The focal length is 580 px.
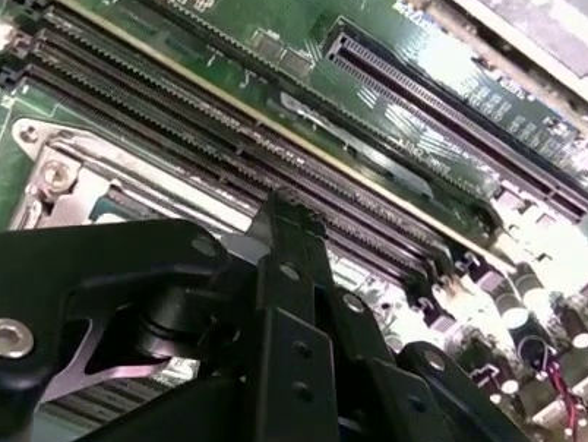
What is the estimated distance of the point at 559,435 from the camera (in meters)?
0.21

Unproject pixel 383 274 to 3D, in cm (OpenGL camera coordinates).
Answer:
(2.8, -1.7, -18.8)

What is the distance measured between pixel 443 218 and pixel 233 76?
2.45 inches

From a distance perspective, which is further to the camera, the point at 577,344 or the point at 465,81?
the point at 577,344

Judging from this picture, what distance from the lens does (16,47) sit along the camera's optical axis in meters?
0.14

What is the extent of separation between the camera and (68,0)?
0.12 metres

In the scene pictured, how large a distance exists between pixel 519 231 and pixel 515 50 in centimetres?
10.8

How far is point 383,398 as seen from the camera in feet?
0.29

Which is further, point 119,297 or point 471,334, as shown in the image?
point 471,334

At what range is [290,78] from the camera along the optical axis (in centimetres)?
15.8

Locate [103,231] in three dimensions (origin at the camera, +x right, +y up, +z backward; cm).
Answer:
(-3.4, -0.2, -10.0)

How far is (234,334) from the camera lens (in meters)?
0.10

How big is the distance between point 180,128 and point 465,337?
0.403 feet

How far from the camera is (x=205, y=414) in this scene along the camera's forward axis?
7.6 cm

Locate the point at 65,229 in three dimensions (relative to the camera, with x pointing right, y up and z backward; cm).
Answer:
(-3.9, -0.1, -9.5)

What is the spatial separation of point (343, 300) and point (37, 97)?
0.10 metres

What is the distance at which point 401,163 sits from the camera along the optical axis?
165 mm

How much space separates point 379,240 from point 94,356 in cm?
10.5

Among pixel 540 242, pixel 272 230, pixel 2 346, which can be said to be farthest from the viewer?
pixel 540 242

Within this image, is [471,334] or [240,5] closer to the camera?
[240,5]

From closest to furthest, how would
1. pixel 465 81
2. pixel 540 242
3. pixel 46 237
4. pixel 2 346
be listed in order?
pixel 2 346, pixel 46 237, pixel 465 81, pixel 540 242

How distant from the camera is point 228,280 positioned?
11.5 cm

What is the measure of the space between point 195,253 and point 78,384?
0.109 ft
